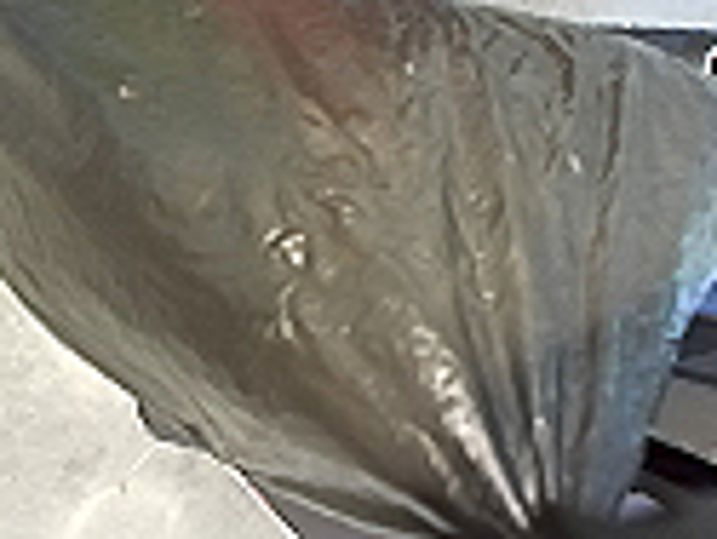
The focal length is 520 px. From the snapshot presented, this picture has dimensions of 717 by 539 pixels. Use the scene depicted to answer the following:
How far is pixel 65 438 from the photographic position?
2.263ft

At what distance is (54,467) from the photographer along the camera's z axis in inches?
27.10

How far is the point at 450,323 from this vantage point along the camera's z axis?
122 mm

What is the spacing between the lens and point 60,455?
689 mm

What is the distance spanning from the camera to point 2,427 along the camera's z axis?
26.36 inches

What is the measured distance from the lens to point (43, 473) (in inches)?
26.97

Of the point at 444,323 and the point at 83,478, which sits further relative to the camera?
the point at 83,478

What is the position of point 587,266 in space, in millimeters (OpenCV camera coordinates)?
(62, -1, 137)

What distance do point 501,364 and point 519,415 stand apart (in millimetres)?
12

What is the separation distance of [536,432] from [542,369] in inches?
0.58

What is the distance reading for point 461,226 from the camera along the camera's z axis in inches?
5.07

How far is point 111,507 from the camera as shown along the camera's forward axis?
0.706 metres

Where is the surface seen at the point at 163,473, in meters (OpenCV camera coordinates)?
(-0.263, 0.277, 0.719)

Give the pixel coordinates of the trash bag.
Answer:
(335,215)

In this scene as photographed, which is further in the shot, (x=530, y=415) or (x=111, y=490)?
(x=111, y=490)

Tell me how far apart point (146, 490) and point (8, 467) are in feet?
0.544

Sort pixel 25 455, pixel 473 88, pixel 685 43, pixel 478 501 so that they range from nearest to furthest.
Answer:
pixel 478 501 → pixel 473 88 → pixel 685 43 → pixel 25 455
